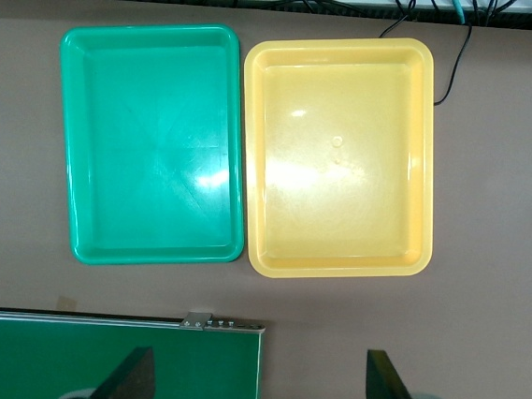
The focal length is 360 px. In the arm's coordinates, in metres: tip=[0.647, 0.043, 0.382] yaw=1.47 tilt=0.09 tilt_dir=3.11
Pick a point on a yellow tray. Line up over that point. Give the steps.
Yellow tray: pixel (339, 110)
Spot straight below the gripper: (279, 260)
Error right in the image ~ 0.092 m
Error up in the image ~ 0.220 m
Image right, in the arm's axes = (cos(yaw), sin(yaw)) = (cos(1.47), sin(1.47)) = (0.101, 0.995)
Image up, in the arm's axes = (-sin(yaw), cos(yaw)) = (-0.995, 0.101)
Move = error right * image right + error up * image up = 0.092 * (0.101, 0.995) + 0.220 * (-0.995, 0.101) = (-0.210, 0.114) m
Goal = tip + move = (0.647, 0.043) + (-0.210, 0.114) = (0.437, 0.157) m
Length of the move = sqrt((-0.210)**2 + 0.114**2) = 0.239 m
Lined up to begin with (within 0.02 m)? 0.239 >= 0.02, so no
